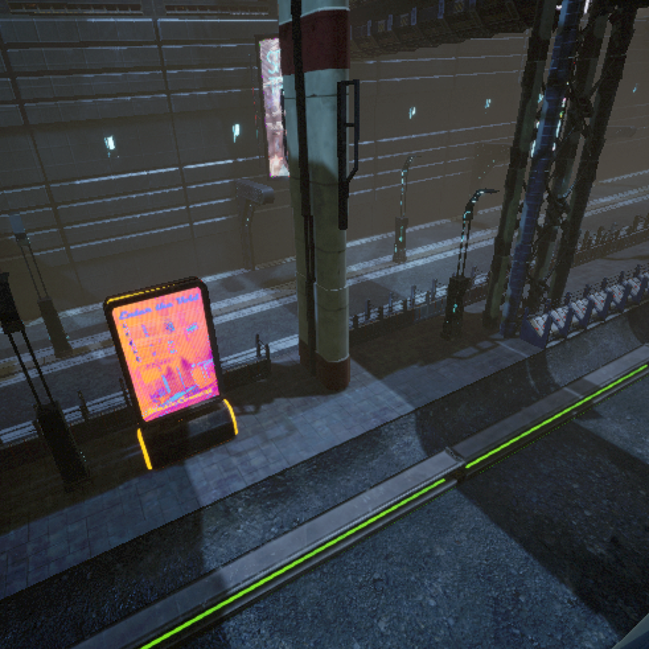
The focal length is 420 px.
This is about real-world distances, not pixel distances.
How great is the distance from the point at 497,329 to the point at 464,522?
857cm

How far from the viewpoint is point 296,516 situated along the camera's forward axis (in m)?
10.9

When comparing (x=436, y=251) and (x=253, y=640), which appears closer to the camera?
(x=253, y=640)

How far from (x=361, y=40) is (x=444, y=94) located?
34.6 feet

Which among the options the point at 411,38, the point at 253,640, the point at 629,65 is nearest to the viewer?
the point at 253,640

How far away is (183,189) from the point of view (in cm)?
2070

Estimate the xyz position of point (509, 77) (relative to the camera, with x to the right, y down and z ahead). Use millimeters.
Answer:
(12214, -16581, 29577)

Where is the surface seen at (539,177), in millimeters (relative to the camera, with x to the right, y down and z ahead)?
(6631, -4582, 13874)

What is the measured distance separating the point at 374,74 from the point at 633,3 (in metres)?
14.8

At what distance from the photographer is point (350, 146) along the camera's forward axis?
2499 cm

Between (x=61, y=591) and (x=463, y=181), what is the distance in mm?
31552

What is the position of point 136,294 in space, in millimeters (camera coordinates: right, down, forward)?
(-4376, -702, 9417)

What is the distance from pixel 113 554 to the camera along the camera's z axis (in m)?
9.13

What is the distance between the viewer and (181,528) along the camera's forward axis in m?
9.84

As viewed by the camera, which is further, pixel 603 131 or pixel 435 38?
pixel 435 38

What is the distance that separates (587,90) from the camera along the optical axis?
48.0ft

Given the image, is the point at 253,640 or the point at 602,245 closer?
the point at 253,640

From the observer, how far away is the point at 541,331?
53.6 feet

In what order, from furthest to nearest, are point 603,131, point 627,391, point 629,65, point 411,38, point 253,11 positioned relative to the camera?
point 629,65, point 253,11, point 411,38, point 627,391, point 603,131

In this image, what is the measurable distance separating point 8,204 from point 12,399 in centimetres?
882

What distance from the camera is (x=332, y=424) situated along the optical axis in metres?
12.6

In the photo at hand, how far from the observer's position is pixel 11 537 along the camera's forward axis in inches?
366

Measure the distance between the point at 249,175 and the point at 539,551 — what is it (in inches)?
795
